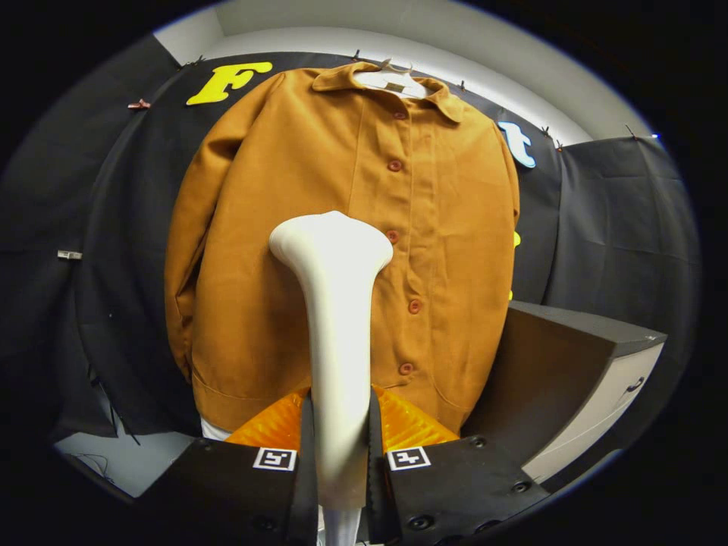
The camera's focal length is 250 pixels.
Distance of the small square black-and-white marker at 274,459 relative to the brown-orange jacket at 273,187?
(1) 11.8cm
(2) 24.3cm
(2)
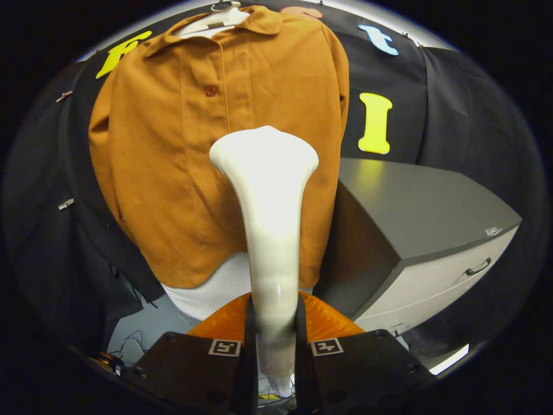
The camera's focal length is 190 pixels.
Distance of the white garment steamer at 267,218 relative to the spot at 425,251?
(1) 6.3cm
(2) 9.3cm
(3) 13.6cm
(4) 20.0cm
(3)
